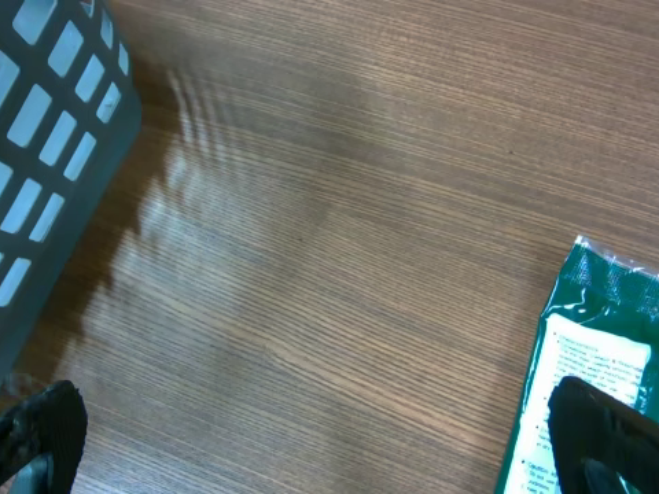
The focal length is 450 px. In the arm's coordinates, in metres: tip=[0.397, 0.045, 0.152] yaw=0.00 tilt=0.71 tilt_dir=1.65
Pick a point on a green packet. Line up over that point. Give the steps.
Green packet: at (641, 331)
Where the gripper would land: (336, 379)
Offset right in the picture: about 0.163 m
Offset up in the picture: about 0.026 m
Picture right, in the arm's axes = (cos(yaw), sin(yaw)) = (cos(0.00), sin(0.00)) = (1.000, 0.000)
Picture up, in the arm's axes = (-sin(yaw), cos(yaw)) = (0.000, 1.000)
Move = offset right * picture right + offset up * picture up = 0.163 * (1.000, 0.000) + 0.026 * (0.000, 1.000) = (0.163, 0.026) m
Goal = tip + move = (0.397, 0.045) + (0.163, 0.026) = (0.560, 0.071) m
Length of the move = sqrt(0.163^2 + 0.026^2) = 0.165 m
Already lined up (within 0.02 m)? 0.165 >= 0.02, so no
